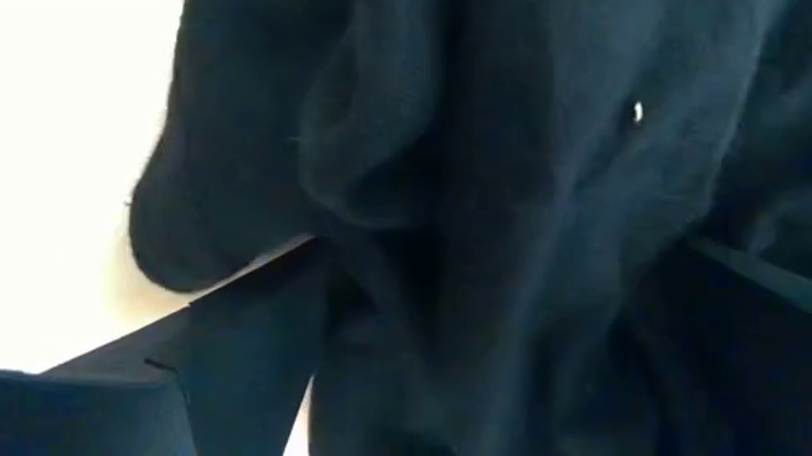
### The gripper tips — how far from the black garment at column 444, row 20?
Around 2.1 inches to the black garment at column 444, row 20.

